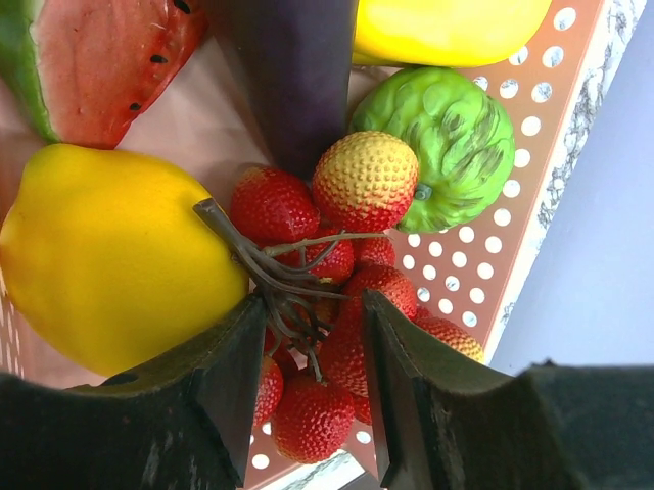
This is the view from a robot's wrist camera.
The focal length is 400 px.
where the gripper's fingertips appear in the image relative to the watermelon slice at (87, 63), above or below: below
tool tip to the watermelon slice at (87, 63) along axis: 0.031 m
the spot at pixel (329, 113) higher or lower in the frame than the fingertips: higher
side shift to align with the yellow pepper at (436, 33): 0.045 m right
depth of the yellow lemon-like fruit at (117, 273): 0.106 m
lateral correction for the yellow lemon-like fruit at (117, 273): left
